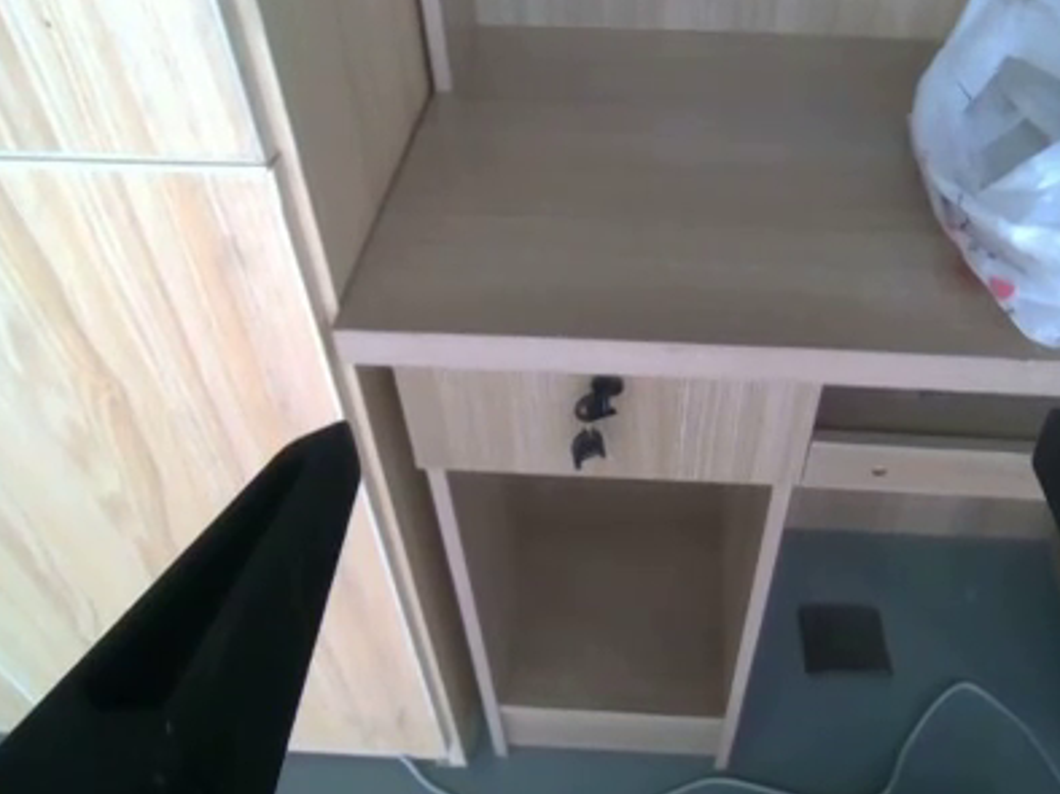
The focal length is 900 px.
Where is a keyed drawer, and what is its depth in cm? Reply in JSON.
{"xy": [493, 418], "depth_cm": 60.5}
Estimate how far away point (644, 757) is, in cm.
103.6
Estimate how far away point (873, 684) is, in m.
1.096
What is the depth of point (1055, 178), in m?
0.484
